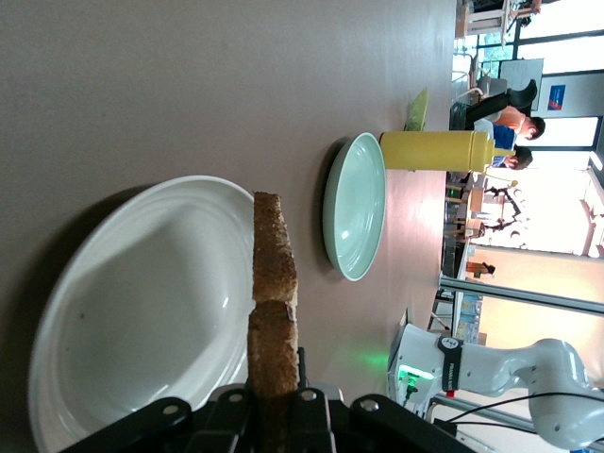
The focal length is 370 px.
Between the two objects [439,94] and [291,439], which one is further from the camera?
[439,94]

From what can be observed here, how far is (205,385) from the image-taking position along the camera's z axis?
0.277 meters

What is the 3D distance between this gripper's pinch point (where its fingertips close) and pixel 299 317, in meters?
0.276

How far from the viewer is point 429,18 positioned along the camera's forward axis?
90.4 cm

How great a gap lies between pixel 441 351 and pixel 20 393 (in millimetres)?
910

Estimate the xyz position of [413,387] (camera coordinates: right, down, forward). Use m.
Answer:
(0.277, 0.400, 0.928)

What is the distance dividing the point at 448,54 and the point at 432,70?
312mm

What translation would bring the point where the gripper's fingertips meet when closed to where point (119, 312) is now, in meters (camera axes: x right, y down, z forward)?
(-0.096, -0.015, 0.044)

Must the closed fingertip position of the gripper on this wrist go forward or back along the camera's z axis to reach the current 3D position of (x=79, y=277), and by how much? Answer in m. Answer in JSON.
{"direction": "forward", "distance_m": 0.021}

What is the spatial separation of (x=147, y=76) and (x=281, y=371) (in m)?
0.195

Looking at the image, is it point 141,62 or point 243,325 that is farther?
point 243,325

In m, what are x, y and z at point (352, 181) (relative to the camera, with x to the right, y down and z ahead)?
(0.069, -0.071, 0.531)

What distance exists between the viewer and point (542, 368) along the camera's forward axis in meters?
0.850

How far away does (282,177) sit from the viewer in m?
0.372

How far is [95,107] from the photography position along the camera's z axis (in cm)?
19.6

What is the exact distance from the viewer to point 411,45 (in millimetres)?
779

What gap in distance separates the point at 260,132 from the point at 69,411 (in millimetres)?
246

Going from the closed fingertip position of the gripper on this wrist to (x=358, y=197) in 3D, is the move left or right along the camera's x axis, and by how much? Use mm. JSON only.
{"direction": "right", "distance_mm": 92}

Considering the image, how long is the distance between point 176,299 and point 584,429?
896 mm

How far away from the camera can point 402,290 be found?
954 millimetres

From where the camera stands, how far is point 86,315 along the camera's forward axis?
192 mm

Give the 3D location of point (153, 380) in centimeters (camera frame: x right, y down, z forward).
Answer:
(-9.6, 9.5, 22.9)

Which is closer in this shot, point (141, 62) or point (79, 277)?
point (79, 277)

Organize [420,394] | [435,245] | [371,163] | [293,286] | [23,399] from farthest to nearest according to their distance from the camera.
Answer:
[435,245] > [420,394] > [371,163] > [23,399] > [293,286]

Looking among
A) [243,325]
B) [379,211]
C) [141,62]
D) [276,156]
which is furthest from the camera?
[379,211]

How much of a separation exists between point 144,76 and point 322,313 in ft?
1.197

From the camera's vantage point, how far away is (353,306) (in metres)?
0.615
